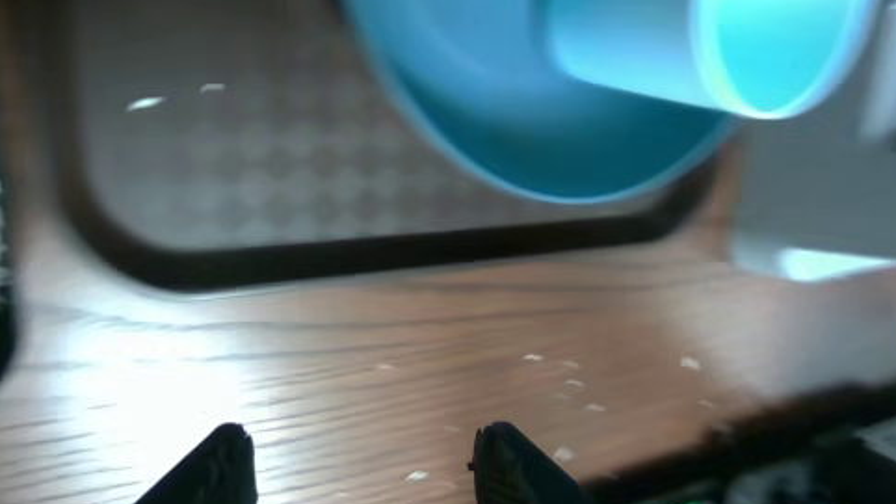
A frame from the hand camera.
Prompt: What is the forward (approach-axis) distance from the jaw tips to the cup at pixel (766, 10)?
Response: 6.1in more.

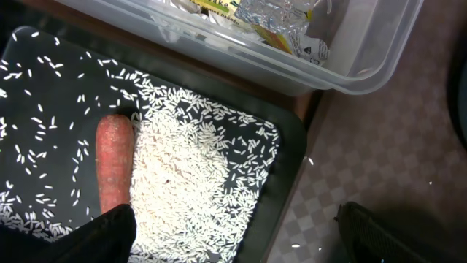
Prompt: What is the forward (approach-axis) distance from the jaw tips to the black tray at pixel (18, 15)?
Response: 5.8in more.

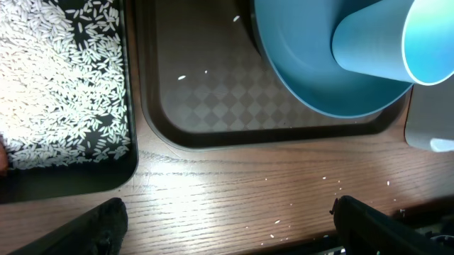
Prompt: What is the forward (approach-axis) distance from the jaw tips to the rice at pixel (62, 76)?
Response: 4.1in more.

